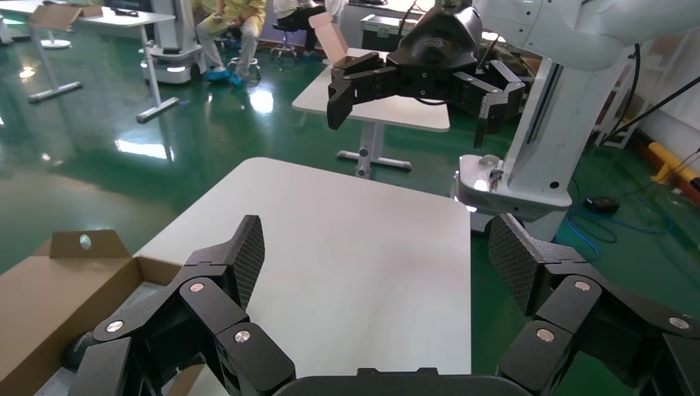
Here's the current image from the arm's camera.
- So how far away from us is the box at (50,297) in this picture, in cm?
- Around 50.5 centimetres
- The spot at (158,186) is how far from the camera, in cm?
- Around 219.0 centimetres
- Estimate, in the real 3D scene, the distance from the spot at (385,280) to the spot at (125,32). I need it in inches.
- Around 113.2 inches
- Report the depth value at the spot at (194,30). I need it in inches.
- Around 140.3 inches
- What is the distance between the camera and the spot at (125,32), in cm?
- Around 255.0 centimetres
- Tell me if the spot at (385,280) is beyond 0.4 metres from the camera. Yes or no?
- Yes
